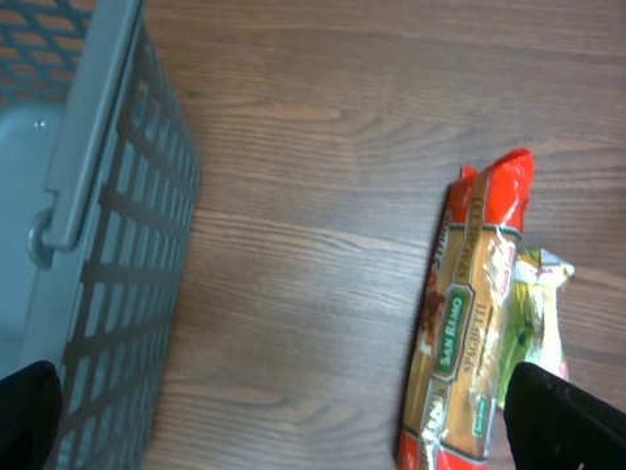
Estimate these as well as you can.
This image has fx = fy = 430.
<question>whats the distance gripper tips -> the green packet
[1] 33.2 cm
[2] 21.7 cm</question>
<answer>1</answer>
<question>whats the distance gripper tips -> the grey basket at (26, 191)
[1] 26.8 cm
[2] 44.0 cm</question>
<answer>2</answer>
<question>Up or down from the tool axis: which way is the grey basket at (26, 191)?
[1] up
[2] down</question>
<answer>2</answer>
